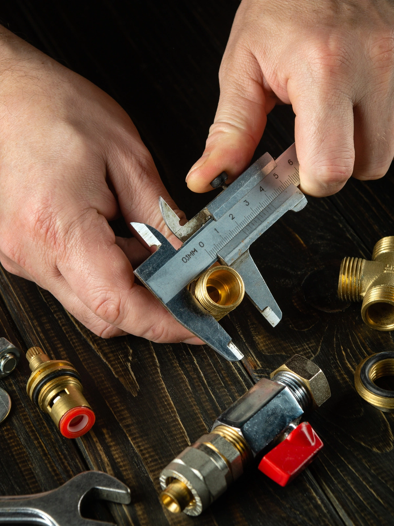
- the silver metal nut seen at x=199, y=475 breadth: 0.026 m
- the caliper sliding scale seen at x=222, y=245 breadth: 0.088 m
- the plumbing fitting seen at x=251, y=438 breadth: 0.045 m
